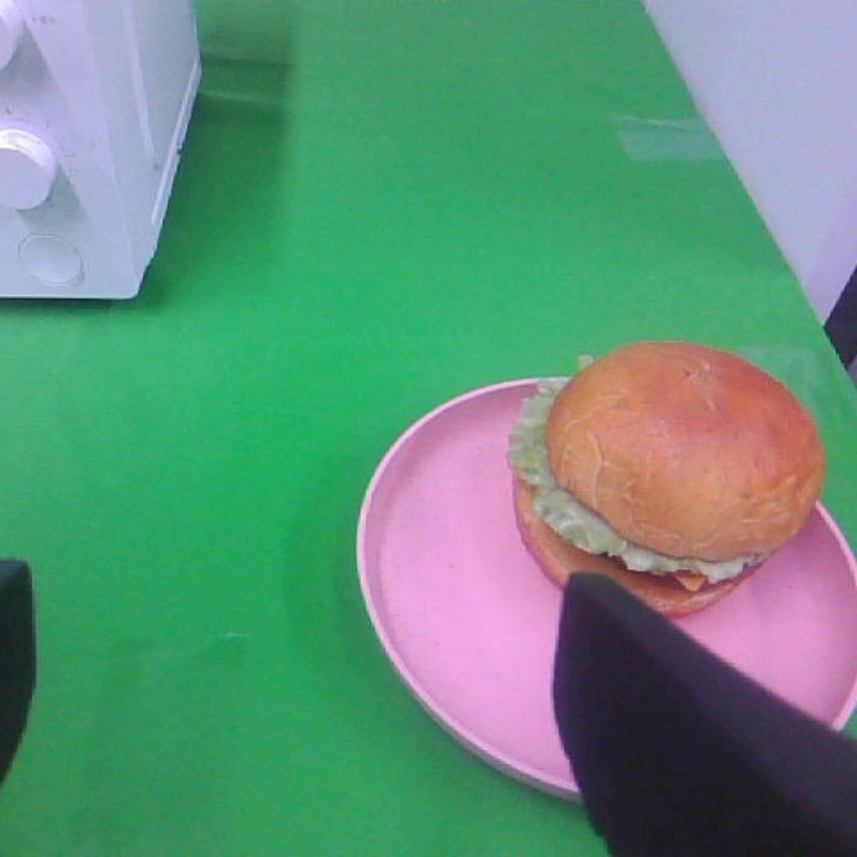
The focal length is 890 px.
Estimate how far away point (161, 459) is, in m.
0.450
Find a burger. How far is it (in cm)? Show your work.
Position in the image: (666, 465)
Edges: (513, 432), (809, 513)
Span in pixels = √((809 - 513)² + (513 - 432)²) = 307 px
Physical span ≈ 10.8 cm
Distance from the camera = focal length · physical span / span in pixels = 890 · 10.8 / 307 = 31.3 cm
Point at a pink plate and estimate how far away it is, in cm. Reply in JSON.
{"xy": [465, 607], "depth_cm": 37.6}
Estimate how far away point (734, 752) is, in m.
0.090
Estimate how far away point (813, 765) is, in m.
0.079
